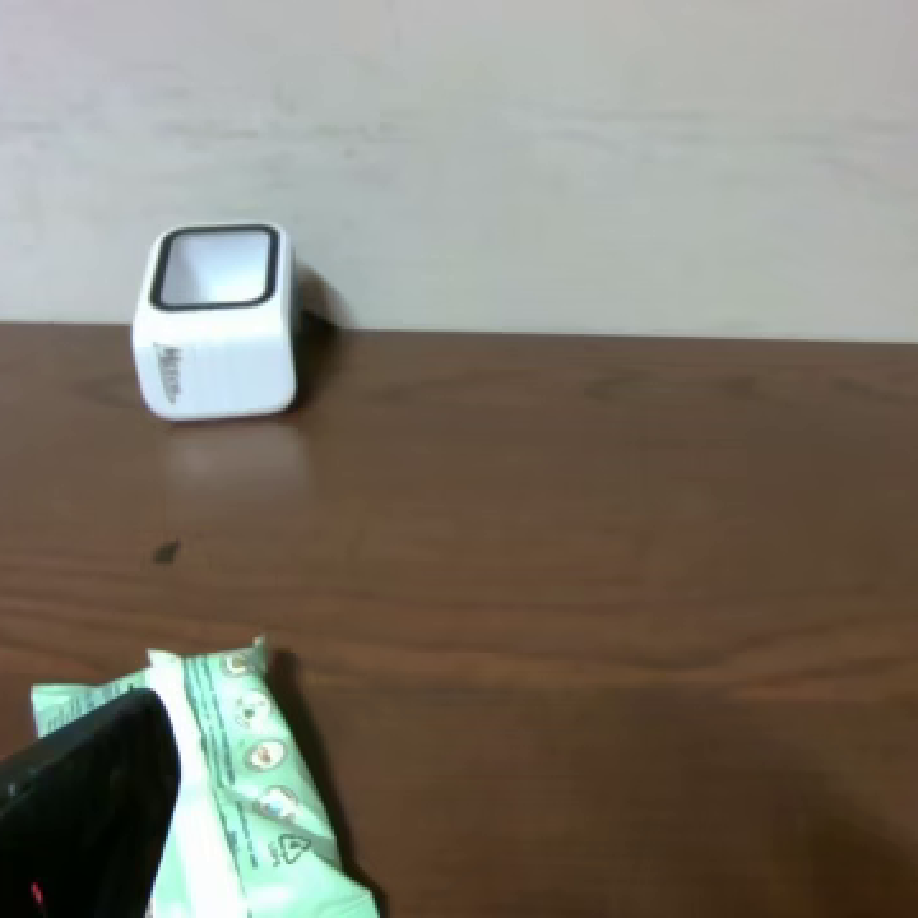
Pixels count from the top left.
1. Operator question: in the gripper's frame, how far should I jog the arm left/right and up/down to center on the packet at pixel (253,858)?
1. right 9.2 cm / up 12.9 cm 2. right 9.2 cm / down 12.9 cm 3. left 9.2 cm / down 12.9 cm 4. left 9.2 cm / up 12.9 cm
3. left 9.2 cm / down 12.9 cm
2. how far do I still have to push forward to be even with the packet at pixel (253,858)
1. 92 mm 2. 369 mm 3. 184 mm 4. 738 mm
1. 92 mm
